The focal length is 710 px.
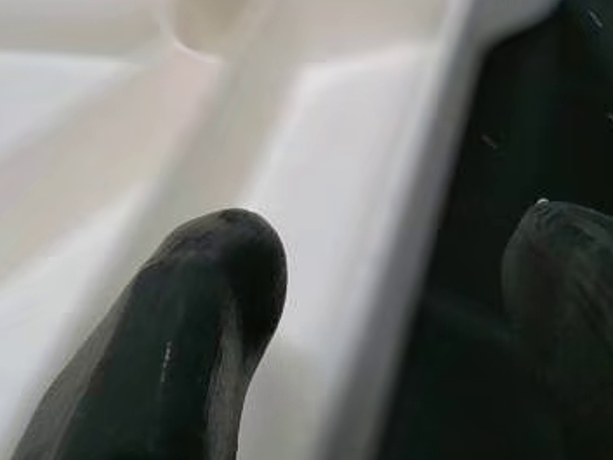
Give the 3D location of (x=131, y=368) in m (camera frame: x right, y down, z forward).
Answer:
(-0.015, 0.012, 0.062)

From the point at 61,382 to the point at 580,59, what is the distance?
0.568ft

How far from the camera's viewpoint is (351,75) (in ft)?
0.62

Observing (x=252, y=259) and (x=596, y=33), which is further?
(x=596, y=33)

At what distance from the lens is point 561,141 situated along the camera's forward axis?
17.6 cm

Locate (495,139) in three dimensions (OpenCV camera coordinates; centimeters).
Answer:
(4.8, -2.3, 17.9)

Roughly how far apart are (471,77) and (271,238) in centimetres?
11.3

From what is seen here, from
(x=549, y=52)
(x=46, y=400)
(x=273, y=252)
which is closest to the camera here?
(x=46, y=400)

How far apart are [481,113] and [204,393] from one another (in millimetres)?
141

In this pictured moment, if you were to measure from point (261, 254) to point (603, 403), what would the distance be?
0.135 feet

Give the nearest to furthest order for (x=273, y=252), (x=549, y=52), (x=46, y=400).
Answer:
1. (x=46, y=400)
2. (x=273, y=252)
3. (x=549, y=52)

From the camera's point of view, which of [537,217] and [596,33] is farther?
[596,33]

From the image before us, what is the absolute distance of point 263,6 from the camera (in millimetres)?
187

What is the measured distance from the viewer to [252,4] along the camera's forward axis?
0.19m

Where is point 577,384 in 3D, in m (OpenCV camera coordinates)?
(0.028, 0.016, 0.073)

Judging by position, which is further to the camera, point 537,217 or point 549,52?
point 549,52

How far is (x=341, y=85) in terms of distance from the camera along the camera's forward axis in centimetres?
18.8

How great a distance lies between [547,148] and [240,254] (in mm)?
117

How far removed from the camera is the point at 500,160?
173 millimetres

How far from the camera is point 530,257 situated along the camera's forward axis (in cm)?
8.8

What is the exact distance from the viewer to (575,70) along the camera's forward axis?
0.19m

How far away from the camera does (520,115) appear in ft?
0.60
